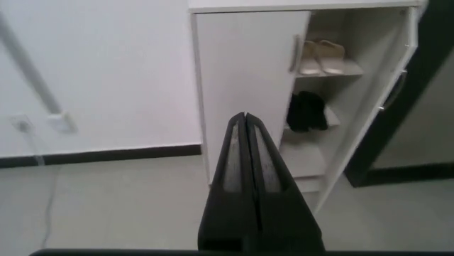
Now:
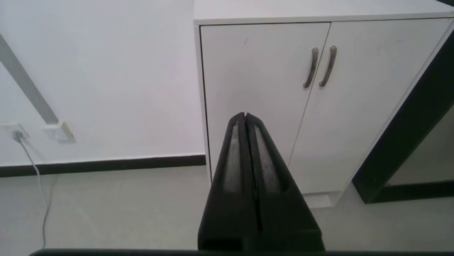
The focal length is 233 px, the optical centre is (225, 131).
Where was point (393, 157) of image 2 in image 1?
[376, 140]
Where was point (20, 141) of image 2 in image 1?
[25, 131]
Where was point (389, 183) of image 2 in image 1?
[373, 166]
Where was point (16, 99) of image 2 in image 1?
[22, 91]
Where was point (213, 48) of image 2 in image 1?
[205, 34]
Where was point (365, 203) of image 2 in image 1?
[353, 186]
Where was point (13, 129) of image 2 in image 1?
[19, 120]
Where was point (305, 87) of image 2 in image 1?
[290, 70]
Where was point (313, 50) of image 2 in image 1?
[296, 36]
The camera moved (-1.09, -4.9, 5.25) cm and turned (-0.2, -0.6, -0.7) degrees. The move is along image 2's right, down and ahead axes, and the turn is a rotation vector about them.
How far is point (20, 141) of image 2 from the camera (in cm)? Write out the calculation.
In image 1: (25, 131)
Lens distortion: small
With the camera's turn undone = (25, 131) rotated by (0.2, 0.6, 0.7) degrees = (29, 128)
Parallax in y = 128 − 141 = -13 px
Pixels from centre = 128 − 131 = -3 px
Depth = (focal length × move down − pixels from centre × move ahead) ÷ parallax = (233 × (-4.9) − (-3) × 5.25) ÷ (-13) = (-1141.7 − (-15.75)) ÷ (-13) = -1125.95 ÷ (-13) = 86.6 cm
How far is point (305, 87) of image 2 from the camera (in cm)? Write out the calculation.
In image 1: (290, 70)
Lens distortion: small
With the camera's turn undone = (290, 70) rotated by (0.2, 0.6, 0.7) degrees = (293, 70)
Parallax in y = 70 − 87 = -17 px
Pixels from centre = 70 − 131 = -61 px
Depth = (focal length × move down − pixels from centre × move ahead) ÷ parallax = (233 × (-4.9) − (-61) × 5.25) ÷ (-17) = (-1141.7 − (-320.25)) ÷ (-17) = -821.45 ÷ (-17) = 48.3 cm
